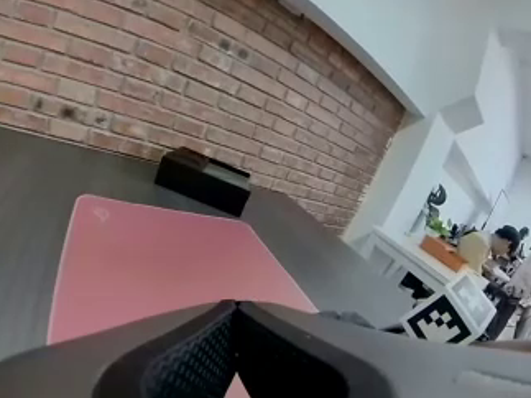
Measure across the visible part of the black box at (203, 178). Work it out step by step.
True span ~ 24.7 cm
Edges: (160, 161), (248, 197)
Span in the image = sqrt((248 - 160)**2 + (197 - 161)**2) = 95 px
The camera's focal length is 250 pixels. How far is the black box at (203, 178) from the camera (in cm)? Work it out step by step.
Distance = focal length * true span / span in the image = 250 * 24.7 / 95 = 65.0 cm
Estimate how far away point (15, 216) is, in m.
0.303
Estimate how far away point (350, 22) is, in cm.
72.5
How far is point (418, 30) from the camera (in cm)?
86.0
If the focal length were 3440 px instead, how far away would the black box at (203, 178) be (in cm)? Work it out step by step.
Distance = focal length * true span / span in the image = 3440 * 24.7 / 95 = 894.4 cm
